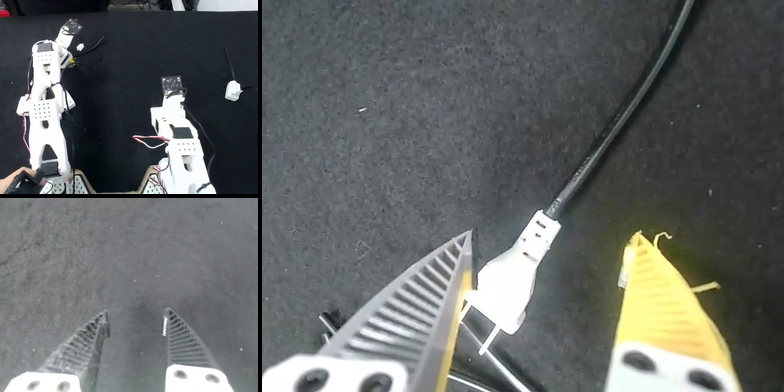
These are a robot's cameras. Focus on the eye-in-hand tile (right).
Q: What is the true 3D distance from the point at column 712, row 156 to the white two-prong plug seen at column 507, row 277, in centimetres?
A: 7.8 centimetres
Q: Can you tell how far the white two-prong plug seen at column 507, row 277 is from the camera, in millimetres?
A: 130 millimetres
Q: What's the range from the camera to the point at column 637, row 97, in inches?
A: 4.8 inches
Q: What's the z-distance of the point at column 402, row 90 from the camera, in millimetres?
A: 154 millimetres
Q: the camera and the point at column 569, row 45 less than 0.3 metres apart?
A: yes
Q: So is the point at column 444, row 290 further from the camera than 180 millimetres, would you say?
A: no
